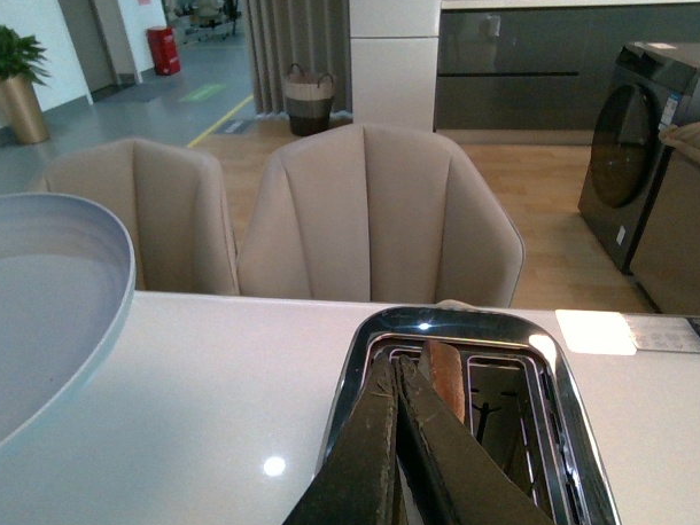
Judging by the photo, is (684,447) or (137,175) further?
(137,175)

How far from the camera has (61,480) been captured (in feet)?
1.50

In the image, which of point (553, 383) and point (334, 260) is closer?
point (553, 383)

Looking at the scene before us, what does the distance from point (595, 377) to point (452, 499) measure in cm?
57.6

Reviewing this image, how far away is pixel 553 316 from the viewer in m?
0.64

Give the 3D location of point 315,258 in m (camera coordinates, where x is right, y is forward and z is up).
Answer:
(-0.065, 0.858, 0.007)

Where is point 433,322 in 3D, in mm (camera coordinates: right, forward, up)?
(62, 340, -45)

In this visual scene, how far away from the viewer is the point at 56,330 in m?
0.24

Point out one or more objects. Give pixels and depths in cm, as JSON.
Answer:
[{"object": "bread", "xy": [444, 377], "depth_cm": 23.5}, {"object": "toaster", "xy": [561, 390], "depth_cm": 28.4}]

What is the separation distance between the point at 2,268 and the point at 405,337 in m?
0.26

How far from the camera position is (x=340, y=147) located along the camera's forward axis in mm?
832

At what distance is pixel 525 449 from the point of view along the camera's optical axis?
0.29m

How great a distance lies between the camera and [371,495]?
2.40 inches

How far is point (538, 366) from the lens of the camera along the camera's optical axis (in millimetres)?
304

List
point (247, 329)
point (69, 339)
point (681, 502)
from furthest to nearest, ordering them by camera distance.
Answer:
point (247, 329) → point (681, 502) → point (69, 339)

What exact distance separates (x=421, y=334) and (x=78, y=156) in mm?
785

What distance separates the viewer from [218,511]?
1.396 ft

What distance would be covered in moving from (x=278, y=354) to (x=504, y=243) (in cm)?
43.1
